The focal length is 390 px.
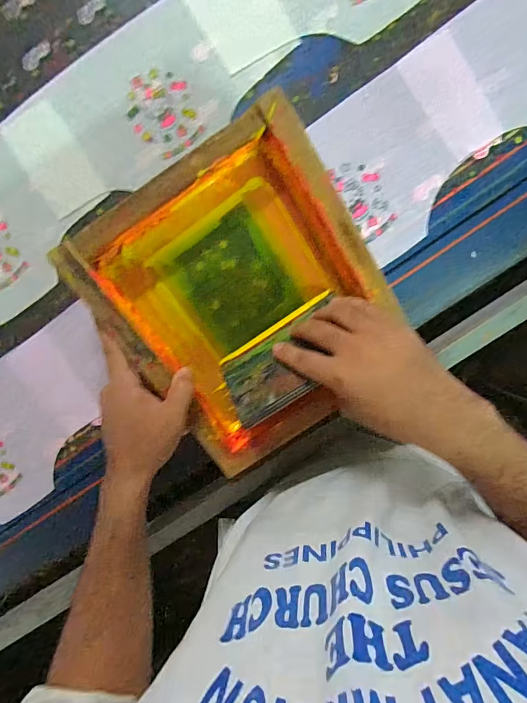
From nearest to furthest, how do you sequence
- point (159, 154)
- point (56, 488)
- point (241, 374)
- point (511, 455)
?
point (511, 455) < point (241, 374) < point (159, 154) < point (56, 488)

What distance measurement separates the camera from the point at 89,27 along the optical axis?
0.42 m

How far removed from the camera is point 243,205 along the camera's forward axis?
39.7cm

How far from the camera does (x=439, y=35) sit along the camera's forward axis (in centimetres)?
40.9

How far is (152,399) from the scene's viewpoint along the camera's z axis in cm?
37.7

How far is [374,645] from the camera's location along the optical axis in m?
0.22

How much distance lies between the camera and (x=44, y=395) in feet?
1.56

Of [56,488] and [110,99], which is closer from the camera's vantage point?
[110,99]

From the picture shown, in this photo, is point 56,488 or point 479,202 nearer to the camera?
point 479,202

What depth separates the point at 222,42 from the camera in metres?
0.42

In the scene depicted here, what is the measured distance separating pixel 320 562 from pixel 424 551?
82 millimetres

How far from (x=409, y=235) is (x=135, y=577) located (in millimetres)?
451

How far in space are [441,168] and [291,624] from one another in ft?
1.46

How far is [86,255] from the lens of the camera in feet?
1.17

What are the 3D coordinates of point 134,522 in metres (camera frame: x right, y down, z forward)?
(-0.123, 0.163, 0.370)

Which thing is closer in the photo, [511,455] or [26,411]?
[511,455]

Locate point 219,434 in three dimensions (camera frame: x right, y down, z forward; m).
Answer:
(-0.047, 0.087, 0.411)

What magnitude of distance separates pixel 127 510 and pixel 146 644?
14.4 cm

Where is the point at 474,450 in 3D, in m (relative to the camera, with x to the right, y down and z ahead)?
(0.157, 0.074, 0.291)

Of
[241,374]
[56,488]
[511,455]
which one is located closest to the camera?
[511,455]

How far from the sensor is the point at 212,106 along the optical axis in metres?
0.42

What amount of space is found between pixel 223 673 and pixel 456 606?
0.15 meters

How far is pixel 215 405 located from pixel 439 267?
297 mm
